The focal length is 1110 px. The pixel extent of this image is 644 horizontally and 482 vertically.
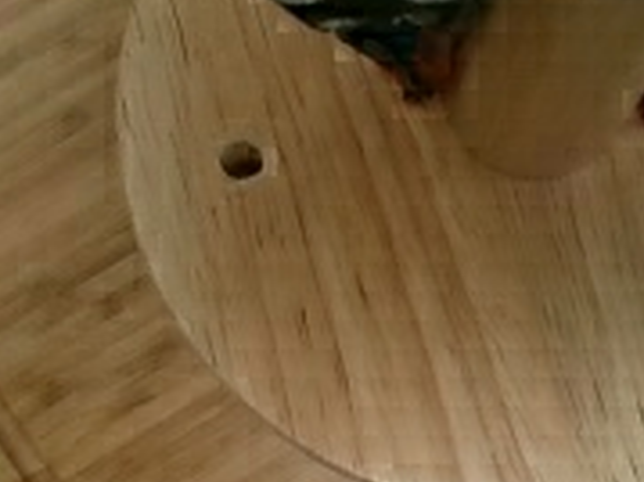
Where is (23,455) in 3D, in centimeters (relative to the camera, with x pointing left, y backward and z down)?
(9.5, -35.2, 6.8)

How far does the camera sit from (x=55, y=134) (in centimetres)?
36.5

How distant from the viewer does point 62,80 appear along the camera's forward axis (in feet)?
1.204

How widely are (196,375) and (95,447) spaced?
39mm

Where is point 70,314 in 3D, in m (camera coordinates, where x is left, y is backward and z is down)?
(0.081, -0.357, 0.024)

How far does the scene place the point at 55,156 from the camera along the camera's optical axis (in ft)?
1.194

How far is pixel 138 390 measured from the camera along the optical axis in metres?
0.352

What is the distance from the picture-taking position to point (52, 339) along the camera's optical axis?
35.6 cm

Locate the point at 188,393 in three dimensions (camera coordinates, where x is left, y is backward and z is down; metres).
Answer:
(0.042, -0.350, 0.048)

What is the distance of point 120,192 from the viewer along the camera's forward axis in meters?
0.361

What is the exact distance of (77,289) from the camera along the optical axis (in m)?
0.358

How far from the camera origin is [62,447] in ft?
1.153

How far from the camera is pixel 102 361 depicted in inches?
13.93
